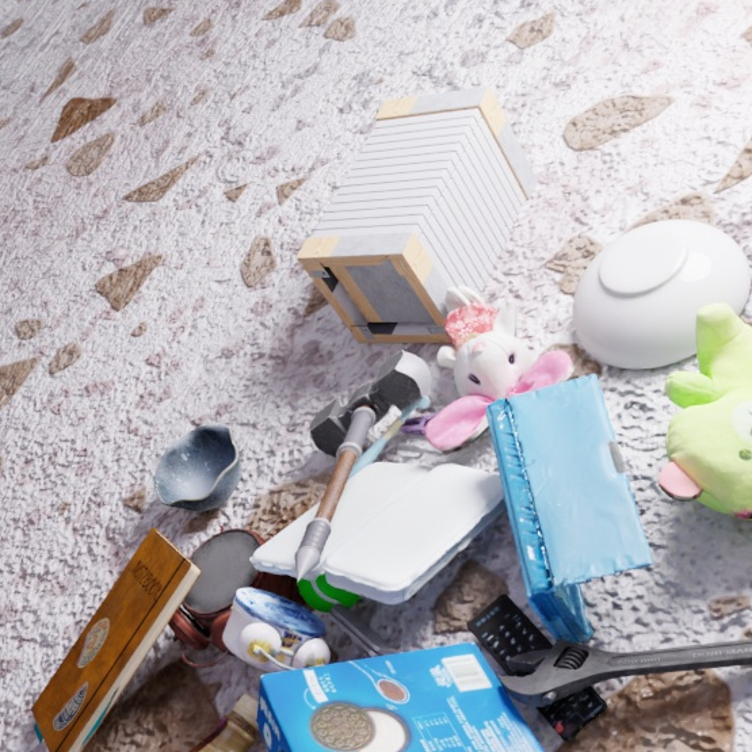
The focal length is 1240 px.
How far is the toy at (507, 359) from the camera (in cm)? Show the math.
Edges: (455, 287), (455, 449)
Actual size across the line of sight ≈ 16.3 cm
Size in the image = 449 - 287 = 162 px
Depth = focal length × actual size / size in the image = 1240 × 16.3 / 162 = 124.8 cm
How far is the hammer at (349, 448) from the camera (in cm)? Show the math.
Edges: (432, 371), (295, 578)
Actual size across the line of sight ≈ 23.7 cm
Size in the image = √((432 - 295)² + (578 - 371)²) = 248 px
Depth = focal length × actual size / size in the image = 1240 × 23.7 / 248 = 118.5 cm
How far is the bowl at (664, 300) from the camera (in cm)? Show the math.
Edges: (573, 293), (750, 293)
Actual size across the line of sight ≈ 17.3 cm
Size in the image = 750 - 573 = 177 px
Depth = focal length × actual size / size in the image = 1240 × 17.3 / 177 = 121.2 cm
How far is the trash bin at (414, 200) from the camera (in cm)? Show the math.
Edges: (494, 94), (354, 339)
Actual size across the line of sight ≈ 31.6 cm
Size in the image = √((494 - 354)² + (339 - 94)²) = 282 px
Depth = focal length × actual size / size in the image = 1240 × 31.6 / 282 = 139.0 cm
